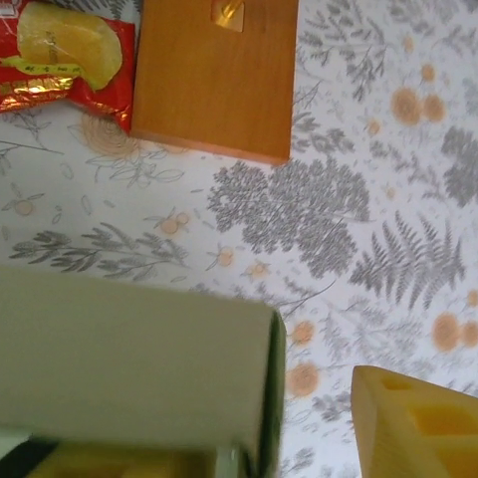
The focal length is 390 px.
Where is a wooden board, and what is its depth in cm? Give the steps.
Pixel: (215, 75)
Edge pixels: (136, 73), (293, 82)
Apparent span = sqrt((293 - 136)**2 + (82 - 73)**2) = 157 px
Real span ~ 12.1 cm
Depth = focal length * real span / apparent span = 390 * 12.1 / 157 = 30.1 cm
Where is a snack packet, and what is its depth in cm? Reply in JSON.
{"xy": [51, 55], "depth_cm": 23.4}
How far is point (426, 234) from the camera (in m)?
0.404
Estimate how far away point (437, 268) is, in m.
0.408
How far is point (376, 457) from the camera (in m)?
0.074
